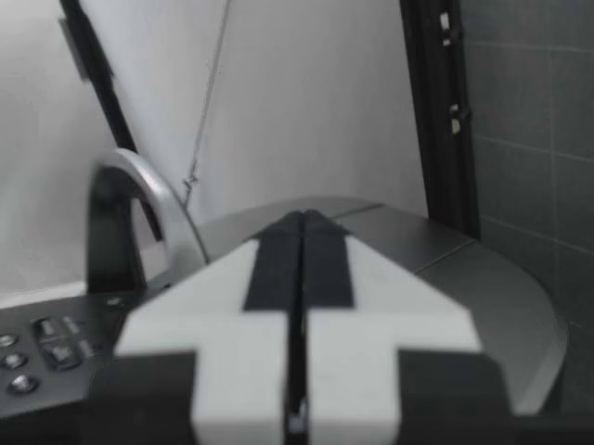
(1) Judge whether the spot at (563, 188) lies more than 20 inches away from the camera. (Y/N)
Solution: N.
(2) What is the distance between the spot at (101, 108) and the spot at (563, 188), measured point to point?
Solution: 24.7 inches.
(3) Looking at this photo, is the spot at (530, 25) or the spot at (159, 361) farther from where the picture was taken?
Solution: The spot at (530, 25).
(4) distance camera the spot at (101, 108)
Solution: 29.7 inches.
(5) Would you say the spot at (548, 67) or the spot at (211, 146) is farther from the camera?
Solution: The spot at (211, 146).
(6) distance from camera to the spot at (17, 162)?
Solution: 30.9 inches.
